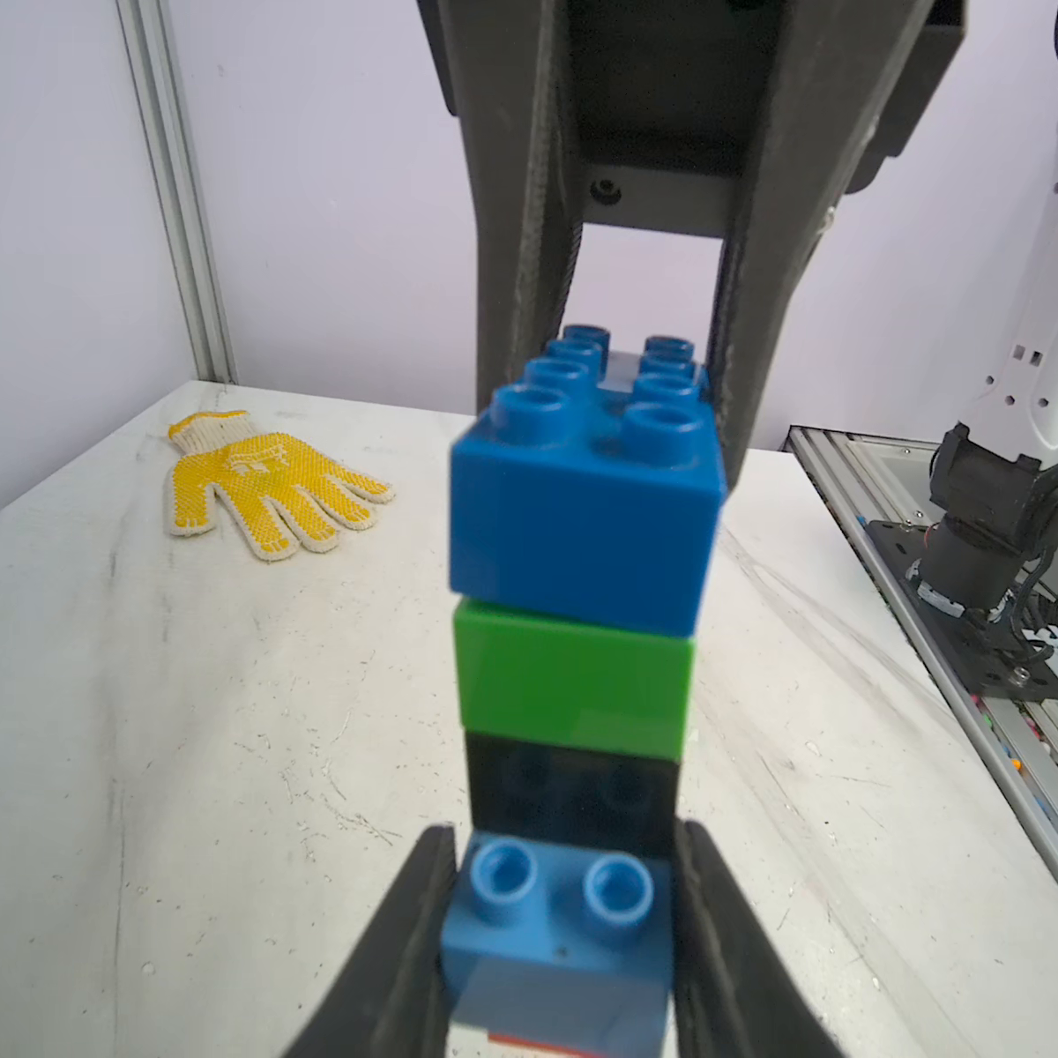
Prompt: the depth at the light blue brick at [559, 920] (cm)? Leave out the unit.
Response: 8

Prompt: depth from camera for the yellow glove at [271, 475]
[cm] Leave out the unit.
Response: 53

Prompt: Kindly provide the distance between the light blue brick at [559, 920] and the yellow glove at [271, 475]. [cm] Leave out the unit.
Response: 54

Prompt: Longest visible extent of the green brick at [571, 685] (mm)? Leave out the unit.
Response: 30

